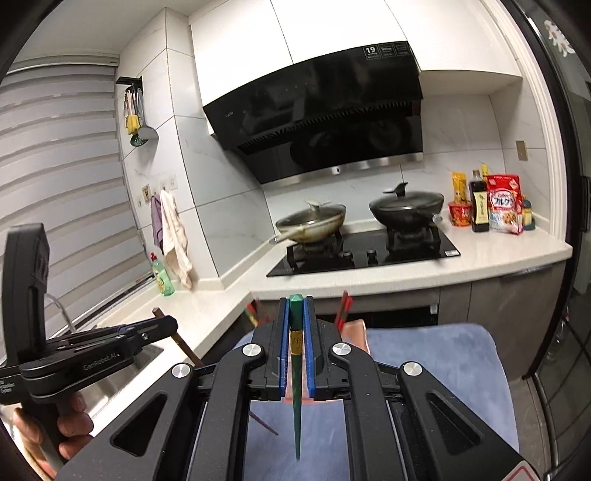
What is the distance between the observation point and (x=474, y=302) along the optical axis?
23.30 inches

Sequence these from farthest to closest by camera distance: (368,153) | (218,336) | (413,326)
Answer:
(368,153), (413,326), (218,336)

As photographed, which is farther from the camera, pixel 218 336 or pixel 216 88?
pixel 216 88

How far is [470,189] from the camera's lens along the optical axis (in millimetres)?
738

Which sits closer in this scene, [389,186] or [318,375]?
[318,375]

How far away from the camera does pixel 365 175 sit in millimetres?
1120

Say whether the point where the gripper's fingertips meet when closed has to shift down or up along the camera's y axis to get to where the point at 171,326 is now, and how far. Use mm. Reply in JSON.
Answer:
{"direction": "down", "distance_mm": 32}

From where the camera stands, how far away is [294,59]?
66.0 centimetres

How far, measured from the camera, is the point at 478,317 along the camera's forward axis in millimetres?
602

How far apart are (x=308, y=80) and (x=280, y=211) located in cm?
79.0

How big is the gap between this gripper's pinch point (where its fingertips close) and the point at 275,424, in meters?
0.379

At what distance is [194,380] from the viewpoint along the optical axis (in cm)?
6.3

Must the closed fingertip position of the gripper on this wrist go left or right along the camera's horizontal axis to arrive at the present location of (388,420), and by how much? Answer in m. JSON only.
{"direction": "right", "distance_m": 0.024}

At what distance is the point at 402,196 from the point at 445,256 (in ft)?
0.948

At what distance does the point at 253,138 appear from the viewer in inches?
35.94

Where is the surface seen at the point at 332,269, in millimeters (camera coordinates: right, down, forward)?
(130, 76, 837)

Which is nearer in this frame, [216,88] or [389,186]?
[216,88]

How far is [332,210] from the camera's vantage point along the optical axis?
3.132 ft

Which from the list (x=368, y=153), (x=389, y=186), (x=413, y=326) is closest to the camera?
(x=413, y=326)

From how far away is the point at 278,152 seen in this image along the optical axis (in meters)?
1.060

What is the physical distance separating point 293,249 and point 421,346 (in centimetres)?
75.1

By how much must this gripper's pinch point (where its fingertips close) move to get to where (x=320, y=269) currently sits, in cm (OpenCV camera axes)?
(8.8, 4.2, 73.1)

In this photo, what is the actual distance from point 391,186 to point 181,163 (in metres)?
0.993

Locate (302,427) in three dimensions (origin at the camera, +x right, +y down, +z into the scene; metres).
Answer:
(0.010, 0.335, 0.334)

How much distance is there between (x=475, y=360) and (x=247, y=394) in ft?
1.701

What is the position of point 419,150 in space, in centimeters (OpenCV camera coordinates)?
(57.8, -46.8, 90.5)

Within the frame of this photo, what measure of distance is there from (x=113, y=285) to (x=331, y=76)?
1286mm
